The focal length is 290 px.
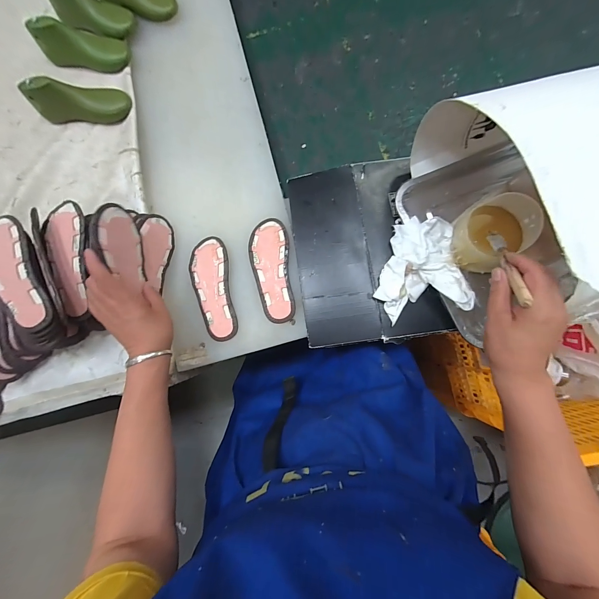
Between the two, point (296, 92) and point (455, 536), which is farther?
point (296, 92)

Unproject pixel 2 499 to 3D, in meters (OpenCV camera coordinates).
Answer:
(-0.654, 0.441, 0.636)

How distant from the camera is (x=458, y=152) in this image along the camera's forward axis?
1.627ft

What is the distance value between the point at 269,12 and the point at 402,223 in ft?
1.96

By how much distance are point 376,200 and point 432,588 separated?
0.47 m

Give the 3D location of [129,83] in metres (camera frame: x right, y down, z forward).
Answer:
(-0.334, -0.425, 0.567)

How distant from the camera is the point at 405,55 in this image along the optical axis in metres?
0.61

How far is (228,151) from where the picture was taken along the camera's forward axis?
0.54 m

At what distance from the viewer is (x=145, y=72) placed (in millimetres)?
577

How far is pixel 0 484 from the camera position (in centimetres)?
63.1

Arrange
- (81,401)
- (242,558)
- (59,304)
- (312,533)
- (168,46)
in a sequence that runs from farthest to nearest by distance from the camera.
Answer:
(168,46)
(81,401)
(59,304)
(312,533)
(242,558)

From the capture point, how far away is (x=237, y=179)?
1.720 ft

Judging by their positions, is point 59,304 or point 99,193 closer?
point 59,304

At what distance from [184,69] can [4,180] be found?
0.41 metres

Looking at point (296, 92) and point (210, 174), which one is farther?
point (296, 92)

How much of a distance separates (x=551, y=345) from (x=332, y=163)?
465 millimetres

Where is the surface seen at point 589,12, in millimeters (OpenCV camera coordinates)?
(606, -600, 603)

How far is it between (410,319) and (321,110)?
0.46 metres

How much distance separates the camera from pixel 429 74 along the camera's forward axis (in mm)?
600

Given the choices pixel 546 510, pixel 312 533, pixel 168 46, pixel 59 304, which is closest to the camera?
pixel 312 533

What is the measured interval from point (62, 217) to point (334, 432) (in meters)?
0.50

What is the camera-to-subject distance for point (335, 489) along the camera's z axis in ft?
0.91

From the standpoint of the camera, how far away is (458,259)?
1.455 ft
